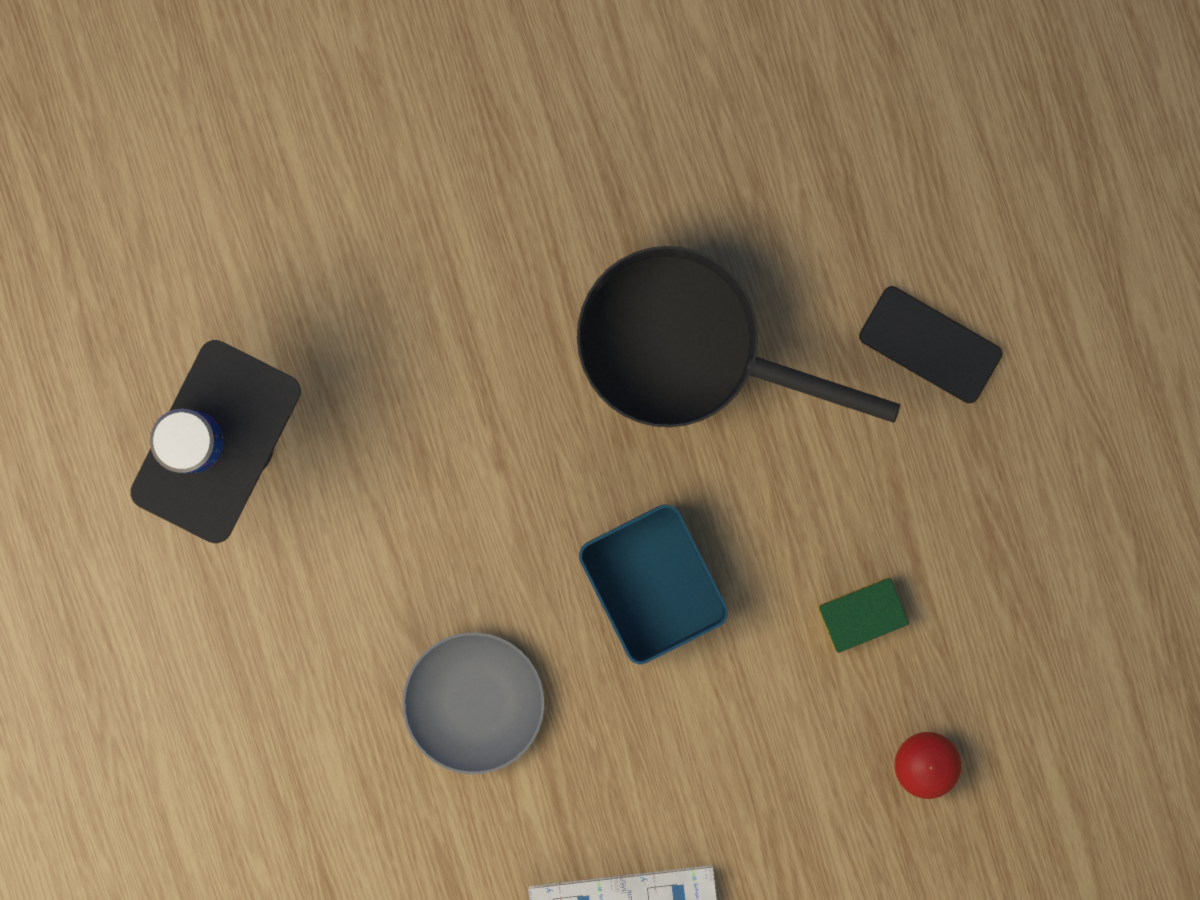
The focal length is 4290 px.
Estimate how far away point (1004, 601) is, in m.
4.827
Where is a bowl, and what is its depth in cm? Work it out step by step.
Pixel: (473, 703)
Endpoints: (403, 703), (543, 703)
Size in the image = 543 - 403 = 140 px
Physical size ≈ 15.7 cm
Distance = focal length * physical size / size in the image = 4290 * 15.7 / 140 = 481.1 cm
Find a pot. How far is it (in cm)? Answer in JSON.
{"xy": [684, 342], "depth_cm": 482.5}
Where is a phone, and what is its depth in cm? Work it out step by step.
Pixel: (930, 344)
Endpoints: (872, 310), (988, 378)
Size in the image = sqrt((988 - 872)^2 + (378 - 310)^2) = 134 px
Physical size ≈ 15.2 cm
Distance = focal length * physical size / size in the image = 4290 * 15.2 / 134 = 486.6 cm
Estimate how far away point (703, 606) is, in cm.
482.4
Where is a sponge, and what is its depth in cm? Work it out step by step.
Pixel: (863, 615)
Endpoints: (826, 629), (899, 600)
Size in the image = sqrt((899 - 826)^2 + (629 - 600)^2) = 79 px
Physical size ≈ 8.8 cm
Distance = focal length * physical size / size in the image = 4290 * 8.8 / 79 = 477.9 cm
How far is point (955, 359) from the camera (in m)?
4.821
